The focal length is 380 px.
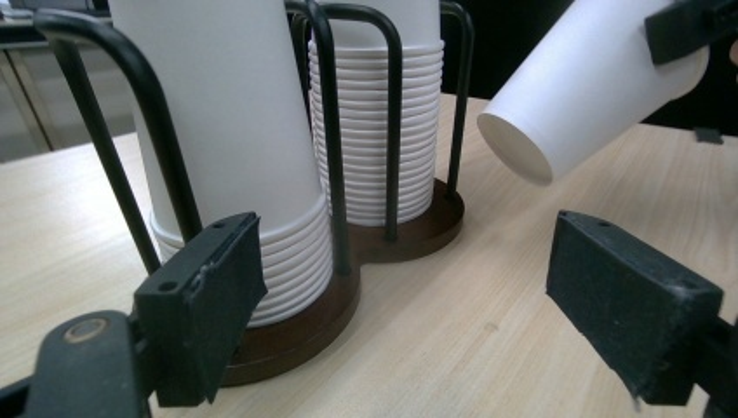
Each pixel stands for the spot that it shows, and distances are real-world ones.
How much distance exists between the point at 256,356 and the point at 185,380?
0.283ft

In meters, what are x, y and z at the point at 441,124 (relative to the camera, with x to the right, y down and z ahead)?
(0.083, -0.099, 0.438)

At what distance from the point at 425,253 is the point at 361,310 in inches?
2.17

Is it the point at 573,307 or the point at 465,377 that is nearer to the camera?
the point at 573,307

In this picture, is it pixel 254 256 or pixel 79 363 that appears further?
pixel 254 256

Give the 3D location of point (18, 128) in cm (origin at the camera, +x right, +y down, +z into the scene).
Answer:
(-110.6, -25.7, 118.1)

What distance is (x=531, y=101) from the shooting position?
0.594ft

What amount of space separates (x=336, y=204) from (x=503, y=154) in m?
0.107

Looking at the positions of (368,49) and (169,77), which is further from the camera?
(368,49)

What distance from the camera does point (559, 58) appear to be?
0.587 ft

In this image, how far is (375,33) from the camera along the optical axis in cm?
17.7

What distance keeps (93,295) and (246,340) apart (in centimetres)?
10.5

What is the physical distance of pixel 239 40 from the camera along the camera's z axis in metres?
0.117

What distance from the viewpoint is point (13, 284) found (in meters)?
0.204

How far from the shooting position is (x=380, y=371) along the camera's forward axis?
0.153 metres

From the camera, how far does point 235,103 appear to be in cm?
12.3

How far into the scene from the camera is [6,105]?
1.145 metres
